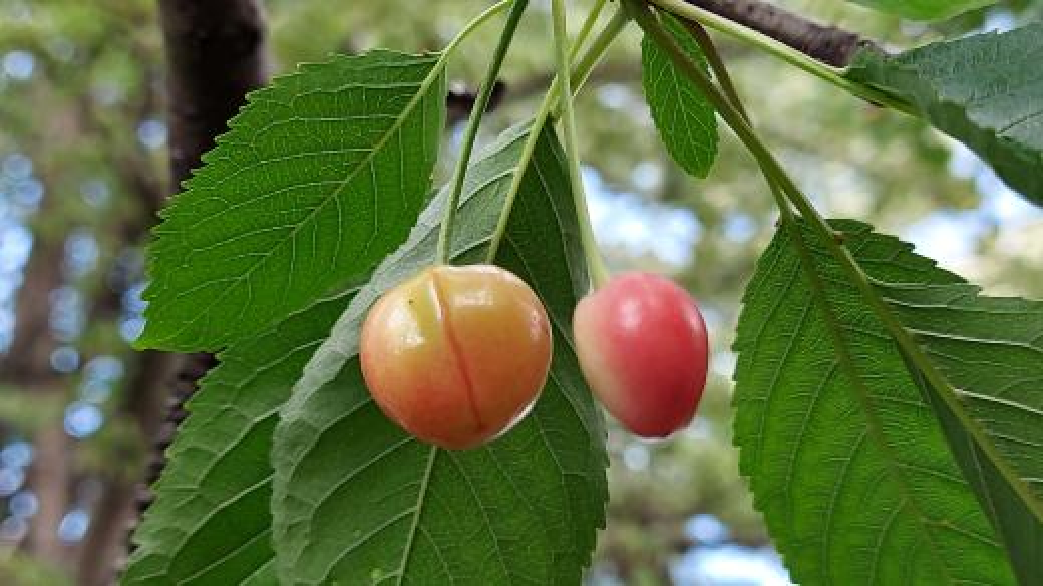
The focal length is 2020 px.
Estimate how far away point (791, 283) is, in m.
0.238
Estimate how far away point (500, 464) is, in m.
0.236
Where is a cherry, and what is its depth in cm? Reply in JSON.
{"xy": [456, 354], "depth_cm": 19.0}
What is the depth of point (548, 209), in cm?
23.8
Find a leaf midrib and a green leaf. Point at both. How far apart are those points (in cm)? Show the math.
Leaf midrib: at (327, 197), depth ≈ 22.4 cm
Green leaf: at (295, 199), depth ≈ 22.3 cm
Offset in the image plane ≈ 0.3 cm
Depth offset = 22.4 - 22.3 = 0.1 cm
Total distance = √(offset in the image plane² + depth offset²) = √(0.3² + 0.1²) = 0.3 cm
